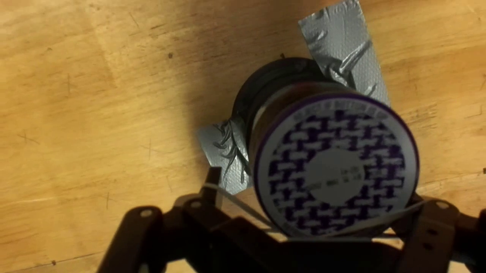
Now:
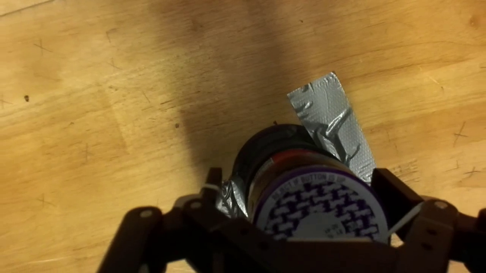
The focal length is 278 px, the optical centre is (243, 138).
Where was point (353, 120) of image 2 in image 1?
[371, 55]
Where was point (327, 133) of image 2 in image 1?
[340, 70]
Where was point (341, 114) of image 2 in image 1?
[359, 48]
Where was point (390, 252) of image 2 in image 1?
on the gripper
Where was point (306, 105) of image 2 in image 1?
[320, 35]
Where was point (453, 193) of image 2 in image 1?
[471, 142]
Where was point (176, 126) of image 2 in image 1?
[169, 56]
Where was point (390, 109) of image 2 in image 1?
[415, 43]
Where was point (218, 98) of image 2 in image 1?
[217, 23]
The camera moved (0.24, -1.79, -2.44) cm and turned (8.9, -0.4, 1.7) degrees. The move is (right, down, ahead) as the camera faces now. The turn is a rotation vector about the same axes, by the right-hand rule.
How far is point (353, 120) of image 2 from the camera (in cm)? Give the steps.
Same point in image 1: (371, 55)
Lens distortion: small
Without the rotation = (371, 55) rotated by (-8.9, 0.4, -1.7) degrees = (367, 96)
Parallax in y = 96 - 120 = -24 px
Pixels from centre = 96 - 138 = -42 px
Depth = (focal length · move down - pixels from centre · move ahead) / parallax = (278 · (-1.79) - (-42) · (-2.44)) / (-24) = (-497.62 - 102.48) / (-24) = -600.1 / (-24) = 25.0 cm
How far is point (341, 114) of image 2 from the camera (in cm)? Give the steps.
Same point in image 1: (359, 48)
Lens distortion: small
Without the rotation = (359, 48) rotated by (-8.9, 0.4, -1.7) degrees = (355, 90)
Parallax in y = 90 - 114 = -24 px
Pixels from centre = 90 - 138 = -48 px
Depth = (focal length · move down - pixels from centre · move ahead) / parallax = (278 · (-1.79) - (-48) · (-2.44)) / (-24) = (-497.62 - 117.12) / (-24) = -614.74 / (-24) = 25.6 cm
